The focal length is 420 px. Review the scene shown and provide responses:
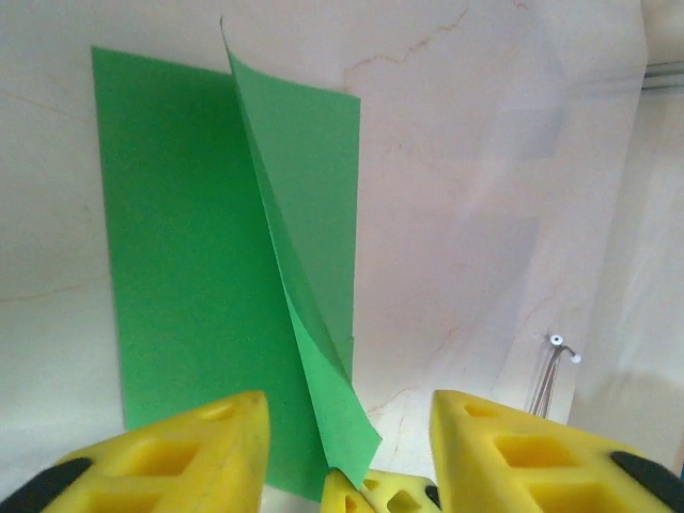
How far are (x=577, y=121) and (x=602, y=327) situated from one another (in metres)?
0.369

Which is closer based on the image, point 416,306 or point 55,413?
point 55,413

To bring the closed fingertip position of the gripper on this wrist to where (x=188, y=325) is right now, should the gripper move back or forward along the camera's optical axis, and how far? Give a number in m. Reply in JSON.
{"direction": "forward", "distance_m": 0.037}

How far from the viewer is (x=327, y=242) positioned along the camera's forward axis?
17.0 centimetres

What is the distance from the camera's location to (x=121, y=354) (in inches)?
4.59

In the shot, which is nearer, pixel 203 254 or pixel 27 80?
pixel 27 80

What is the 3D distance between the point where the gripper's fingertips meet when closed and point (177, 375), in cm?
6.5

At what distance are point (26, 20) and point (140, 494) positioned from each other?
99 millimetres

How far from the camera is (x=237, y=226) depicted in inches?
5.44

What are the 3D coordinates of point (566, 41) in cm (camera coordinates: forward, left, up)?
(33.9, -18.3, 17.5)

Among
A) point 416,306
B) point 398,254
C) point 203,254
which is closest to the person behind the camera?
point 203,254

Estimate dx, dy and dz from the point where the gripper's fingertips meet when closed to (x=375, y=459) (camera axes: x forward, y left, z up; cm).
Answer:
(12.9, -1.6, -7.3)

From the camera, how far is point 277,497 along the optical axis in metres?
0.172

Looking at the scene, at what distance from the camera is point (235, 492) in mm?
73

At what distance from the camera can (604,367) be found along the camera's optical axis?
2.017 feet

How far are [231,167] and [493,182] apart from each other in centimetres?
20.0

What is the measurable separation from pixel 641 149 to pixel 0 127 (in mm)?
777

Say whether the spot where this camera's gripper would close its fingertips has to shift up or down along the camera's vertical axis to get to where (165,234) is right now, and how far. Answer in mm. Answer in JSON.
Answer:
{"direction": "up", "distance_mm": 41}

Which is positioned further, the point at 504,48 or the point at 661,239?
the point at 661,239

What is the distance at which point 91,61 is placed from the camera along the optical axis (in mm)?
101

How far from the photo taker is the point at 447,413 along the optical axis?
8.3 cm

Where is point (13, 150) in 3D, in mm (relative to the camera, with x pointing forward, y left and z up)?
(93, 73, 24)

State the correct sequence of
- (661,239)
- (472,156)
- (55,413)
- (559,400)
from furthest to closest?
(661,239), (559,400), (472,156), (55,413)

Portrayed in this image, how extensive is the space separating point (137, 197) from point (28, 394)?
55mm

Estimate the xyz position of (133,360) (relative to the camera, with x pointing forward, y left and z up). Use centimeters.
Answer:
(11.9, 6.0, -3.0)

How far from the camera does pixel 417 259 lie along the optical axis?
0.223m

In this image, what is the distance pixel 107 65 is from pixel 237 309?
8.0cm
